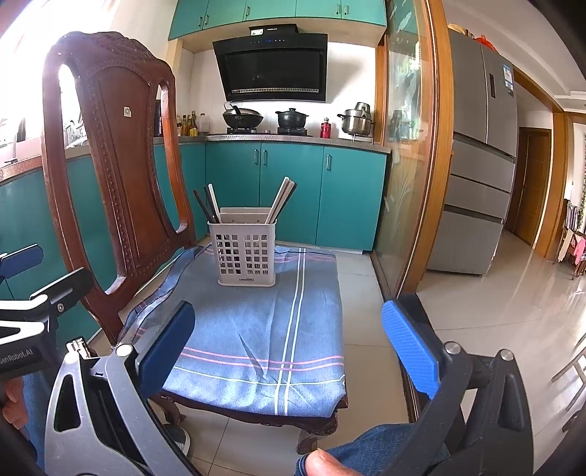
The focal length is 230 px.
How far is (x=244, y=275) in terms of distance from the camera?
49.6 cm

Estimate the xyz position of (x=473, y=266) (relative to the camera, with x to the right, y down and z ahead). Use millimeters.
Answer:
(1408, 225, 1296)

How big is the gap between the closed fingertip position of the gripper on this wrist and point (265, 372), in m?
0.233

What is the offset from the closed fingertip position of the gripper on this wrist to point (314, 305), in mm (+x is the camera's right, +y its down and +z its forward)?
(48, 101, 309)

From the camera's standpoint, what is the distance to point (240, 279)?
501mm

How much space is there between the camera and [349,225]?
5.039 ft

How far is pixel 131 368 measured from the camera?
0.055 metres

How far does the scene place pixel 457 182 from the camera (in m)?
1.142

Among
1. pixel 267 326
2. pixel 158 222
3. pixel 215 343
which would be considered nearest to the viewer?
pixel 215 343

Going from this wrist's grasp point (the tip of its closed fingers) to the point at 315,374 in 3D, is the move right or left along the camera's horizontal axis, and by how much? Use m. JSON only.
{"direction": "right", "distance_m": 0.036}

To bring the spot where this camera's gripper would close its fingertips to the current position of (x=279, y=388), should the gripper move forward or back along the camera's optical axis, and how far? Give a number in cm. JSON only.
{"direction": "forward", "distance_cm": 13.2}

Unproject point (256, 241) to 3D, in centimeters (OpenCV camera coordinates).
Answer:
(-7.0, 0.7, 46.1)

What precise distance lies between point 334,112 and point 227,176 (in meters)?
1.053

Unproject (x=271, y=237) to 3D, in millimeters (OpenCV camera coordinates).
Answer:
(-37, -1, 462)

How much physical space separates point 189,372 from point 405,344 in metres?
0.324

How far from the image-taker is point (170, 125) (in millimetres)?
480

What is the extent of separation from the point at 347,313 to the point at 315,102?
1.664 meters

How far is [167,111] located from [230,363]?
599mm

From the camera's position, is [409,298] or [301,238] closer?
[409,298]

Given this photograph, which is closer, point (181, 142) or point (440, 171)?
point (440, 171)

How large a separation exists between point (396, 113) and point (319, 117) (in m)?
0.722

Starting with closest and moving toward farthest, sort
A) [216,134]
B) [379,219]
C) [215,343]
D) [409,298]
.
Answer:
1. [215,343]
2. [409,298]
3. [379,219]
4. [216,134]

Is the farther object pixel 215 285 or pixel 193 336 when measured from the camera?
pixel 215 285

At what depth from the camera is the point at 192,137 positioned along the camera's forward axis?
1.273m

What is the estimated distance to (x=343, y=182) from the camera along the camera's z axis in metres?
1.428

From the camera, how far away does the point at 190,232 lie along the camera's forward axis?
0.594 meters

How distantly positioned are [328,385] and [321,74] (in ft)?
6.198
